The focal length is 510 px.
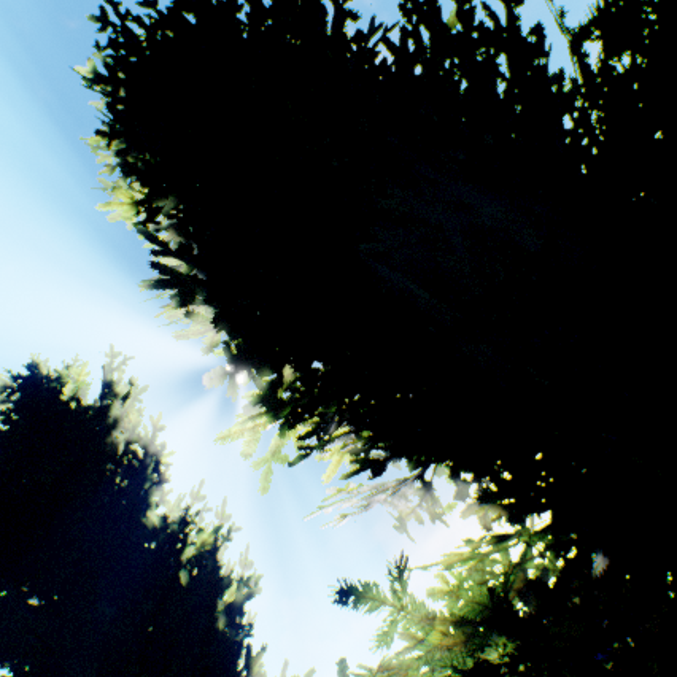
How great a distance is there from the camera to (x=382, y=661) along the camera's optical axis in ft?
6.19

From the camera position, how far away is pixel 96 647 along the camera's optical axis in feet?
20.6

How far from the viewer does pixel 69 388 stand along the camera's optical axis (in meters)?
9.35

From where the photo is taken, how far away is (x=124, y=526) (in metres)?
7.64

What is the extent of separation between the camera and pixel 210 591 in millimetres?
6384

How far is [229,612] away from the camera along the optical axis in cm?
644

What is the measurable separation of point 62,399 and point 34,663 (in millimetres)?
4123

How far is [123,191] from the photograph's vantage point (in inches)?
200

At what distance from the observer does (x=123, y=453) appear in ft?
28.0

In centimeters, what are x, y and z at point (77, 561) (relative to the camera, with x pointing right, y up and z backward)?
(-366, -306, -743)

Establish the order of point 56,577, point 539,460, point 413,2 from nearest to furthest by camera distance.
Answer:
1. point 539,460
2. point 413,2
3. point 56,577

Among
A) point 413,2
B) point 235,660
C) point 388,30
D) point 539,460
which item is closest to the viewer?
point 539,460

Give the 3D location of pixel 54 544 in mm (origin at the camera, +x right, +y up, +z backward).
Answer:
(-4033, -2863, -7504)

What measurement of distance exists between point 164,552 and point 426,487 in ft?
14.8

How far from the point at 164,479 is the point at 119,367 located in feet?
8.70

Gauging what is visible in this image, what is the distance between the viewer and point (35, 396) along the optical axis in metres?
8.68

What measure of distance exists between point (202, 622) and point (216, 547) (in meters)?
1.70

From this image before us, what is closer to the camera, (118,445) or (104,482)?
(104,482)

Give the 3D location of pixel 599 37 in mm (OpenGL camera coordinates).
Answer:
(1226, 1421, -2267)

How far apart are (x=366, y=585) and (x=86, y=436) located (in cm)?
879

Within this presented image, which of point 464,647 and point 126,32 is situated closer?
point 464,647

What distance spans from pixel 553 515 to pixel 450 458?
39.1 inches

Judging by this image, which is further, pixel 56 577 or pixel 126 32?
pixel 56 577
